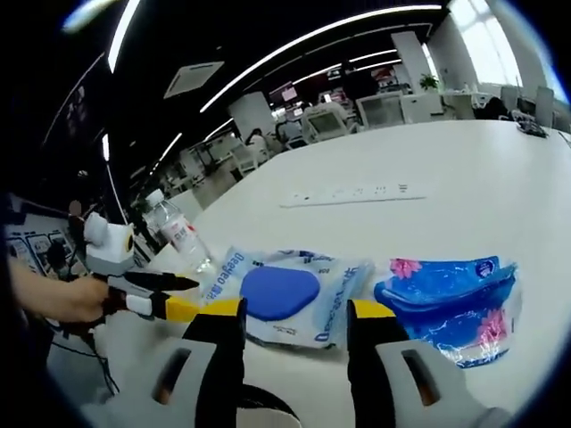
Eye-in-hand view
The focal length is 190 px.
Please tell me the depth of the spot at (302,358) as seen from the camera. Use m. Number only.
0.14
How far from the ceiling vent at pixel (192,78) is the spot at (148,253), in m? Number only.
2.93
How far away from the viewer does the spot at (337,78) sit, in m? Number only.
2.42
Which is further into the scene, the spot at (211,171) or the ceiling vent at pixel (192,78)?
spot at (211,171)
I'd like the distance from the camera to the spot at (214,190). Use m. Number only.
4.50
Camera distance of the spot at (148,253), in m? Number only.
1.33
